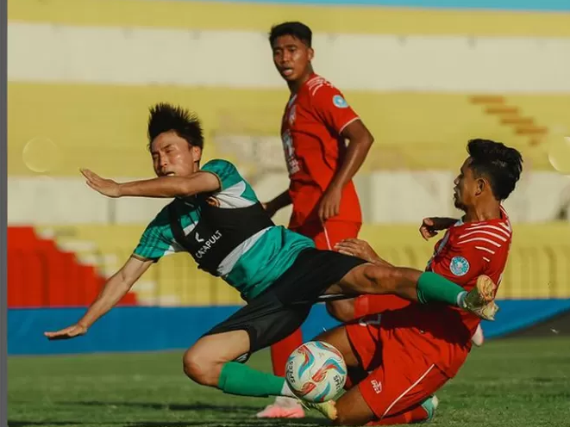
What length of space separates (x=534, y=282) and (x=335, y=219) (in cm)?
2291

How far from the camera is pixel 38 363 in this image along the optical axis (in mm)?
26311

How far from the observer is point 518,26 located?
44.1 m

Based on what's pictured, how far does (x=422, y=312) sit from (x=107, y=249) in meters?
26.5

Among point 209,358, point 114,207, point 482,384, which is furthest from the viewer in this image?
point 114,207

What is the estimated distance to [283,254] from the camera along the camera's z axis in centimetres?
1172

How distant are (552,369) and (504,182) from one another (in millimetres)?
8510

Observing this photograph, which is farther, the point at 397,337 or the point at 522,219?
the point at 522,219

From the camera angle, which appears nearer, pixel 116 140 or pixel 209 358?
pixel 209 358

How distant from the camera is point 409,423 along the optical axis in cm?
1169

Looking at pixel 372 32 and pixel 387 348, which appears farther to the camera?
pixel 372 32

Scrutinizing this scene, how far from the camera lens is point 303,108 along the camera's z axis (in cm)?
1397

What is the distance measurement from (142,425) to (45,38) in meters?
29.1

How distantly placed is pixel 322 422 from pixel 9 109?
27716 millimetres

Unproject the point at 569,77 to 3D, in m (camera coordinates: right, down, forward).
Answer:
(5.12, -2.46, 43.85)

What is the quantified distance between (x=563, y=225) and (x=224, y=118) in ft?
19.6

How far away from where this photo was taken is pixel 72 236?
38.2 meters

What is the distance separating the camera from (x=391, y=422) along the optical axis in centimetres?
1166

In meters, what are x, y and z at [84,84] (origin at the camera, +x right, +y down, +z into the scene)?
(-3.35, -2.15, 40.77)

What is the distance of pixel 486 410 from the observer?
43.0ft

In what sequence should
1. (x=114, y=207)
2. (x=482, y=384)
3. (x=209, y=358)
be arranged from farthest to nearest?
(x=114, y=207)
(x=482, y=384)
(x=209, y=358)

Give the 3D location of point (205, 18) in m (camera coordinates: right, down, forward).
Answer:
(-1.37, -3.36, 42.04)

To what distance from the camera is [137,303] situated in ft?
122
